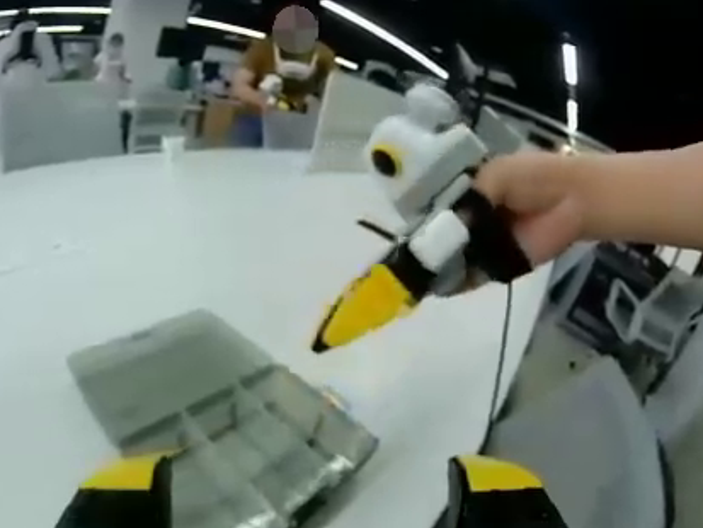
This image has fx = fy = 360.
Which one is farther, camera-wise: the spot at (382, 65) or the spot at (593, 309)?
the spot at (382, 65)

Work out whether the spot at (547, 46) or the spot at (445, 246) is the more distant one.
the spot at (547, 46)

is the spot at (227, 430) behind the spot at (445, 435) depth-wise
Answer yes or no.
no

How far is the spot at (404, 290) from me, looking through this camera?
19.3 cm

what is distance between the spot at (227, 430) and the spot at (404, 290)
20.3 cm

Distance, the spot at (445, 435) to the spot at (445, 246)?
24.7 cm

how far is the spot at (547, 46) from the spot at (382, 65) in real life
231.3 cm

